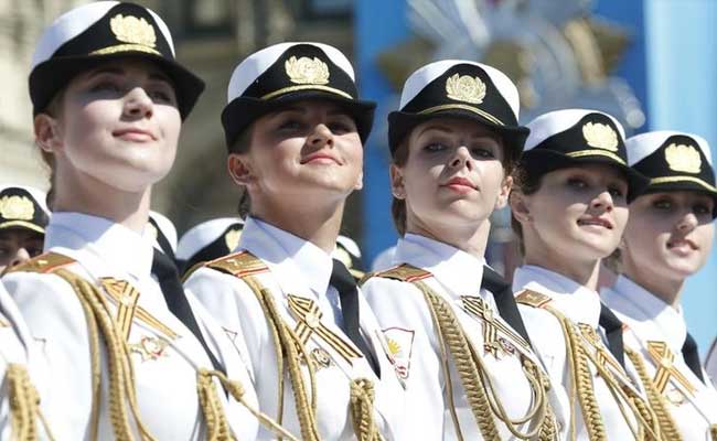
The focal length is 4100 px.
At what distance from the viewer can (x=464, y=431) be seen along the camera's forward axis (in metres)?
10.4

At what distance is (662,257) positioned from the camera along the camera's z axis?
512 inches

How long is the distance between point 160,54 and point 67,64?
0.78 ft

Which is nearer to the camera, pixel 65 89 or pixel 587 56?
pixel 65 89

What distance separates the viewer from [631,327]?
42.1 ft

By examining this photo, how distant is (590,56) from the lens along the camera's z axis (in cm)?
3487

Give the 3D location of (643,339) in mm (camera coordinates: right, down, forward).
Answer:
(885, 368, 12727)

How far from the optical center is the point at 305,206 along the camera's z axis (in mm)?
10141

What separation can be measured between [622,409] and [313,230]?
1.53m

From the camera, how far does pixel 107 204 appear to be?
920cm

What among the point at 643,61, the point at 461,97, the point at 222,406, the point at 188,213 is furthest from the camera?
the point at 188,213

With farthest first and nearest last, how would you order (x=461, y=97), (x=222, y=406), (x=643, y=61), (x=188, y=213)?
(x=188, y=213) > (x=643, y=61) > (x=461, y=97) > (x=222, y=406)

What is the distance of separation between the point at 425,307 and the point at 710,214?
3.11 meters

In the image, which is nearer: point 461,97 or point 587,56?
point 461,97

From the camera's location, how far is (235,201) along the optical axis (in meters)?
51.7

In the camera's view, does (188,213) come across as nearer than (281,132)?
No

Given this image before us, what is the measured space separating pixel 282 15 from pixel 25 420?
47.6 metres

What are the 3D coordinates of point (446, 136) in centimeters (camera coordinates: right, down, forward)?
(23, -22, 1082)

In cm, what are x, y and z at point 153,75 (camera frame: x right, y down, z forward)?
(-46, -33, 930)

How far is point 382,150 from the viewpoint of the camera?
33.7 meters

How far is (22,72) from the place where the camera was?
1913 inches

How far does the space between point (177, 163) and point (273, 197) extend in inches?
1756

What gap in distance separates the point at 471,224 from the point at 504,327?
29 centimetres
